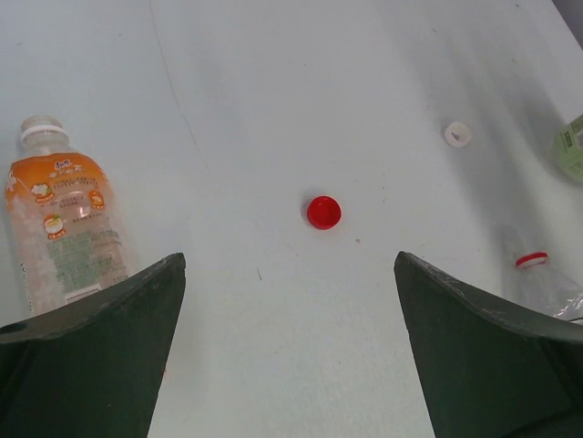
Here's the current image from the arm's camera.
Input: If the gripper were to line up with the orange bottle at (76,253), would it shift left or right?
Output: My answer: left.
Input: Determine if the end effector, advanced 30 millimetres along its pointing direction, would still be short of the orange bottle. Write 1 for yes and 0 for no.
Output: 1
